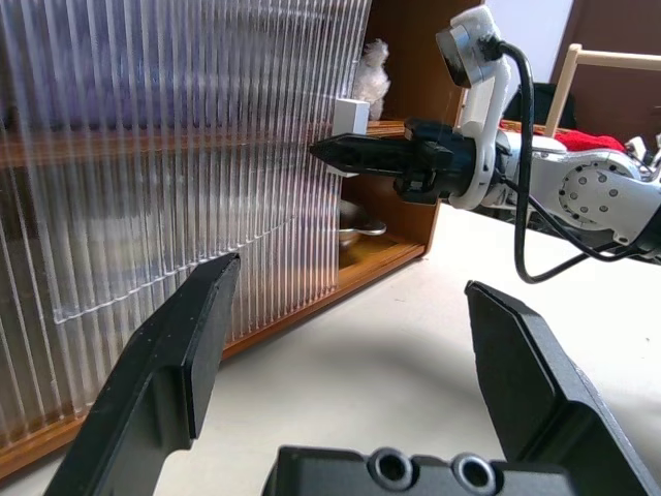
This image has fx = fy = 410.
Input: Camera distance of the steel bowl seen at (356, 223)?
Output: 18.8 inches
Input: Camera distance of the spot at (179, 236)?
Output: 9.4 inches
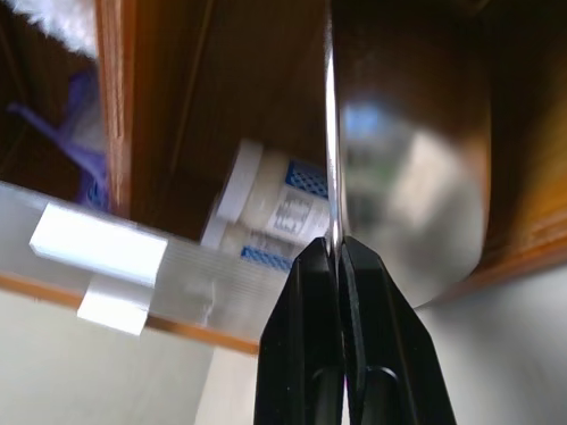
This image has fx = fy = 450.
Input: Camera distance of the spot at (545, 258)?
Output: 6.0 inches
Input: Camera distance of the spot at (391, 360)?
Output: 2.8 inches
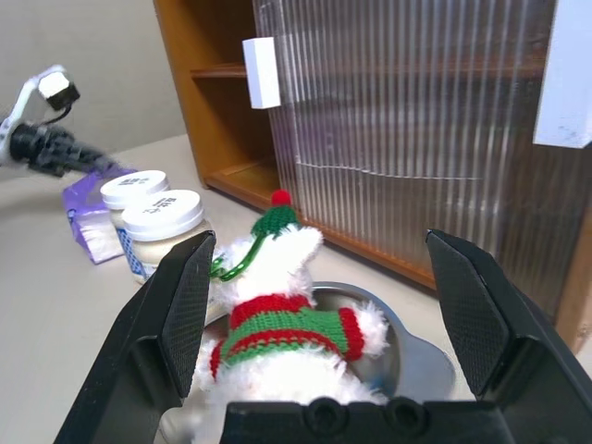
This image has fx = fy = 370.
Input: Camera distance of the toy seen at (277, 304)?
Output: 7.5 inches
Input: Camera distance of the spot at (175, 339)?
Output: 2.9 inches
